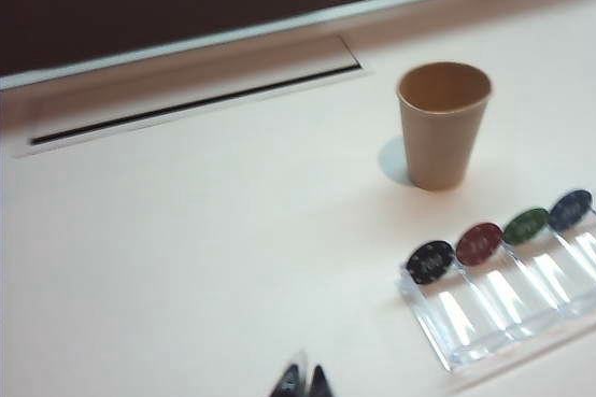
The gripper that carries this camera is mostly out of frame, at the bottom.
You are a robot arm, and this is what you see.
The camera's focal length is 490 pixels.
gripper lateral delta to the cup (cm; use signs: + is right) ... +7.4
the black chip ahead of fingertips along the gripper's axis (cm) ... 21.3
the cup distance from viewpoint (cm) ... 36.6
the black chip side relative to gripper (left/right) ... right
